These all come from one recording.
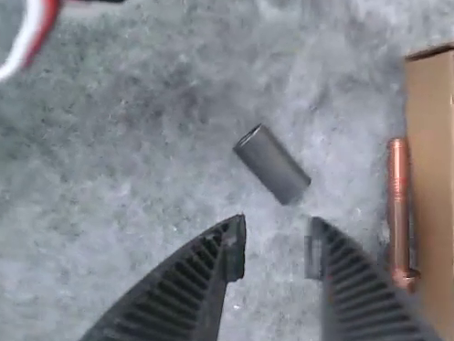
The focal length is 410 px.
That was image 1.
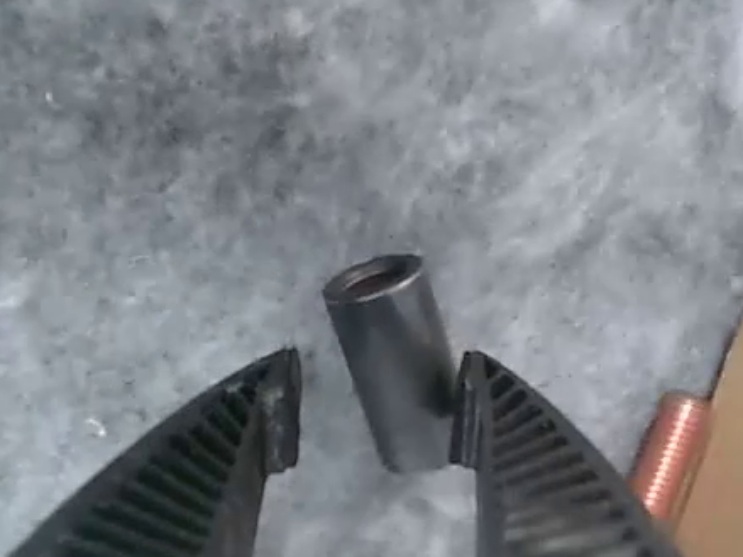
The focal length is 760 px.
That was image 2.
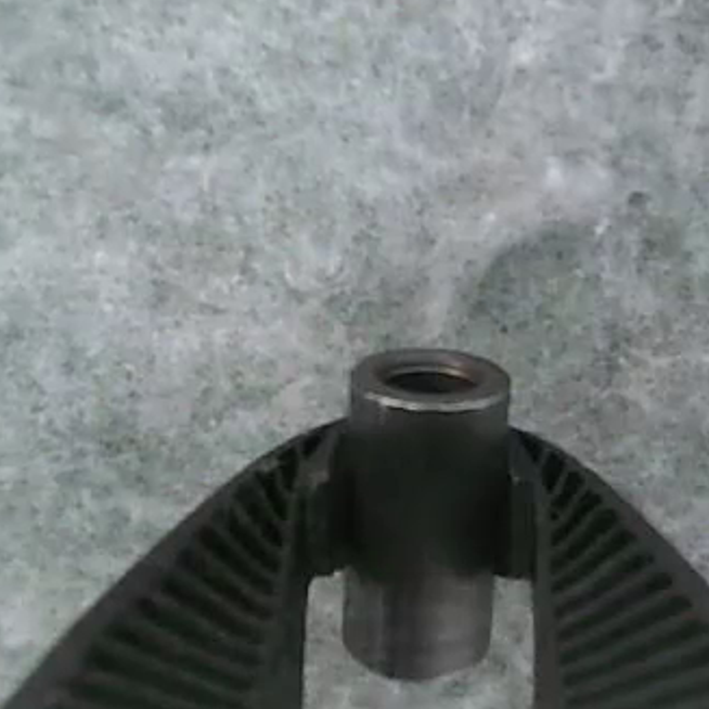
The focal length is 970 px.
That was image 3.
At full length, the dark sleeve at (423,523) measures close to 4 cm.
